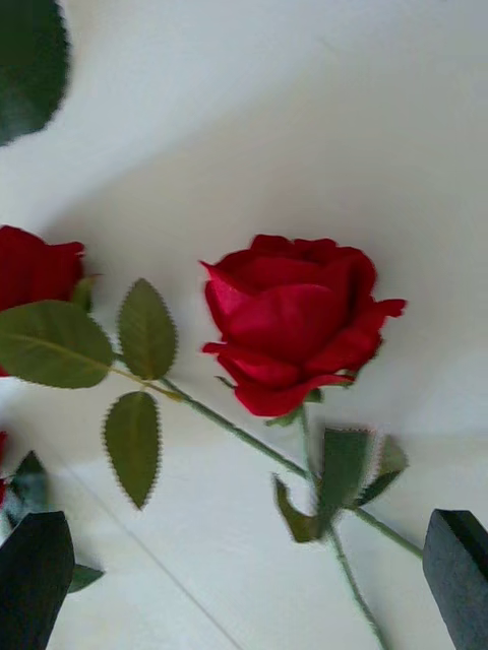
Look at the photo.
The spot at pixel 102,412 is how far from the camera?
Around 26.4 cm
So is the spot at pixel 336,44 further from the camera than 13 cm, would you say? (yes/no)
Yes
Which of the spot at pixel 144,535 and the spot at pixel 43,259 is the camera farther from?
The spot at pixel 144,535
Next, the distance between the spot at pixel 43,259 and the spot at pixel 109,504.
Around 18.1 cm
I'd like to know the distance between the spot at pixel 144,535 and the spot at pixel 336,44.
Around 31.5 cm
